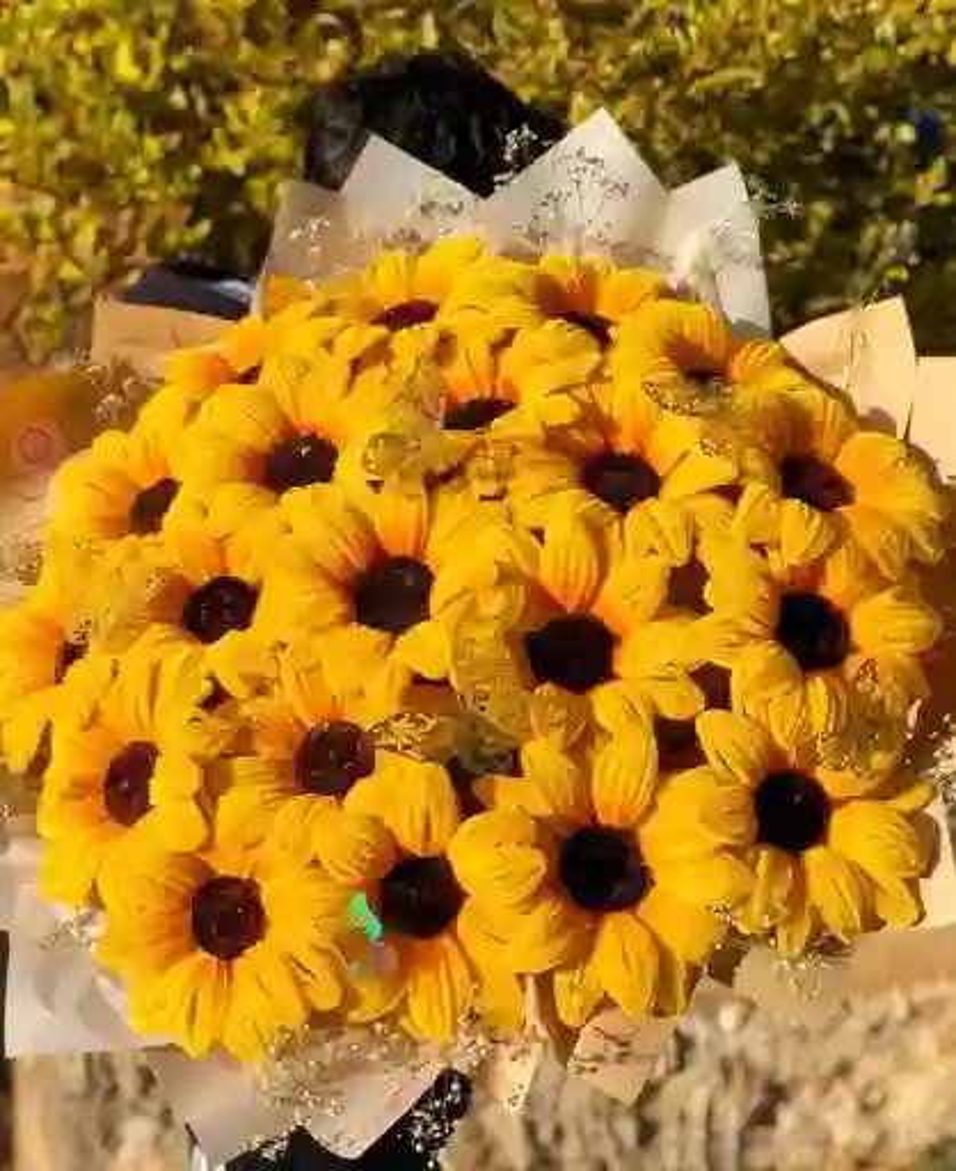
Quick check: width of the sunflower seen at (604, 883) (cm)? Roughly is fine. Don't use digits.
eleven centimetres
Ignore everything else; how wide is the dark flower center seen at (419, 897) (cm)? Roughly is fine. Don't use digits.
four centimetres
Estimate how far from the lens the dark flower center seen at (419, 897) is. Answer in cm. Roughly is fine. Don't use digits.
one hundred eighteen centimetres
